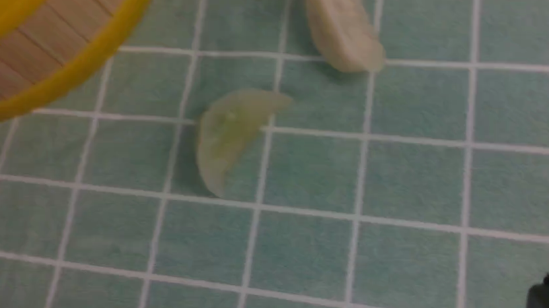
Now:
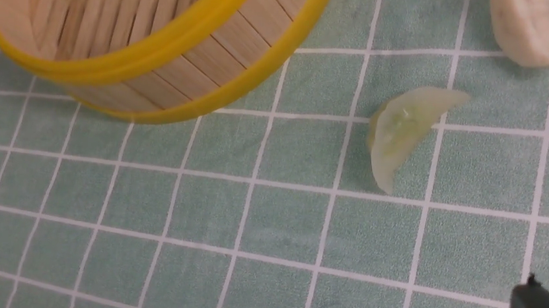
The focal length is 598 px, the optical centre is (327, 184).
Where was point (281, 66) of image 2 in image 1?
[104, 64]
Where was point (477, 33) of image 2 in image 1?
[299, 38]
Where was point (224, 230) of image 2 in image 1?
[46, 239]
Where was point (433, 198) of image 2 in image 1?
[264, 201]
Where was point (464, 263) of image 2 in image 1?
[292, 262]
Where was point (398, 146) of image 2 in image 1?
[226, 150]
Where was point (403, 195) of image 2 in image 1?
[235, 198]
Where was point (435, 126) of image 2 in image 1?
[263, 128]
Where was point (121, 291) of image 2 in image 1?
out of view
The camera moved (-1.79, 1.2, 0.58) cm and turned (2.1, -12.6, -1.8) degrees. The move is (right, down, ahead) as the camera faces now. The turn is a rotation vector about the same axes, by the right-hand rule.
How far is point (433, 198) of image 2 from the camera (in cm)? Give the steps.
Same point in image 1: (264, 201)
Lens distortion: small
Without the rotation = (264, 201) rotated by (-2.1, 12.6, 1.8) degrees = (395, 223)
Shift in x = 395 - 433 = -38 px
Pixels from centre = 395 - 327 = 68 px
Depth = (focal length * move right - pixels from centre * move ahead) / shift = (598 * (-1.79) - 68 * 0.58) / (-38) = (-1070.42 - 39.44) / (-38) = -1109.86 / (-38) = 29.2 cm
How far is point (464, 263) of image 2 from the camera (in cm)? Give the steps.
Same point in image 1: (292, 262)
Lens distortion: small
Without the rotation = (292, 262) rotated by (-2.1, 12.6, 1.8) degrees = (422, 286)
Shift in x = 422 - 464 = -42 px
Pixels from centre = 422 - 327 = 95 px
Depth = (focal length * move right - pixels from centre * move ahead) / shift = (598 * (-1.79) - 95 * 0.58) / (-42) = (-1070.42 - 55.1) / (-42) = -1125.52 / (-42) = 26.8 cm
